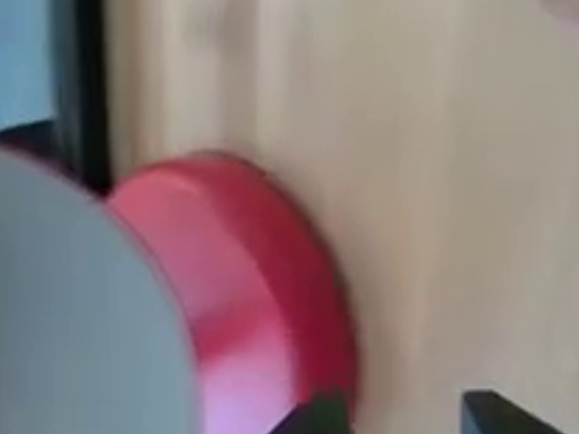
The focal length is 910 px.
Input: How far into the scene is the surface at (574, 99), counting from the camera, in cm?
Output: 25.8 cm.
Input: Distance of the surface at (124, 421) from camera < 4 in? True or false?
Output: False.
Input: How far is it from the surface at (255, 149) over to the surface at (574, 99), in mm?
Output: 139 mm.
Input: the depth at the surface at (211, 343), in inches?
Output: 14.3 in.
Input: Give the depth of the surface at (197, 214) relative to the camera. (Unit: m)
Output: 0.353 m.
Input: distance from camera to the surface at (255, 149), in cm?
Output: 35.9 cm.
